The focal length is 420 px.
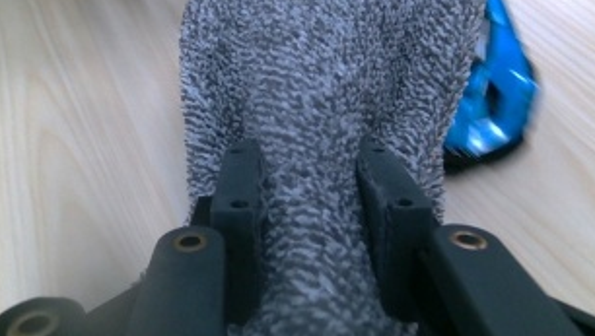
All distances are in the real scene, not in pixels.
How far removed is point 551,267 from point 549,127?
0.062 meters

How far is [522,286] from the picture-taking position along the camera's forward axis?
5.8 cm

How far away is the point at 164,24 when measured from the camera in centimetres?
22.3

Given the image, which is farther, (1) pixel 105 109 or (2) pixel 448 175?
(1) pixel 105 109

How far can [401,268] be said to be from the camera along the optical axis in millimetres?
72

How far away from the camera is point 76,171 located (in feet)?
0.582

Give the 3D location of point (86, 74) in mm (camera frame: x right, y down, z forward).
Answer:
(-108, -48, 206)

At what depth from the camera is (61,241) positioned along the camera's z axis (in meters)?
0.161

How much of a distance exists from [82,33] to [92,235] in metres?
0.123

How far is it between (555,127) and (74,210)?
20.4 cm

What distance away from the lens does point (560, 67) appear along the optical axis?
7.97 inches

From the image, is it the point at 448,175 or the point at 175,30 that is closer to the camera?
the point at 448,175

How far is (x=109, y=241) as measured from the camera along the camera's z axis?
161 mm

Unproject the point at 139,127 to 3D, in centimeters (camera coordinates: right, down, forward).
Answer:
(-7.3, -1.9, 18.9)

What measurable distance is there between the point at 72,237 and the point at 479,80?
0.172 meters

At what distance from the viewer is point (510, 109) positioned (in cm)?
16.7

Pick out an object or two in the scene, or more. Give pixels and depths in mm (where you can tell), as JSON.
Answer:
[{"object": "grey knitted cloth", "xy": [333, 41]}, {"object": "car", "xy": [498, 82], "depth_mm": 168}]

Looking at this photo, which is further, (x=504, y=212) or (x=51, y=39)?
(x=51, y=39)
